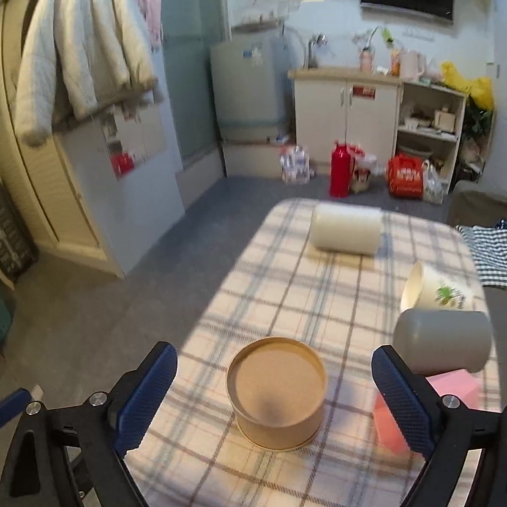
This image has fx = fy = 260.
- What's the actual width across the white cylinder @ (346, 235) (cm)?
- Roughly 7.3 cm.
- Identify the one closer to the camera: the white cylinder @ (346, 235) or the pink box @ (459, 386).
- The pink box.
- In the real world, how long is the white cylinder @ (346, 235) (cm)?
- Roughly 10.3 cm.
- What is the depth value of the brown paper cup @ (276, 393) (cm)?
- Roughly 17.0 cm.
- Work out how far the plaid tablecloth @ (318, 294) is from the camera's viewpoint. Give it in cm.
- Roughly 33.8 cm.
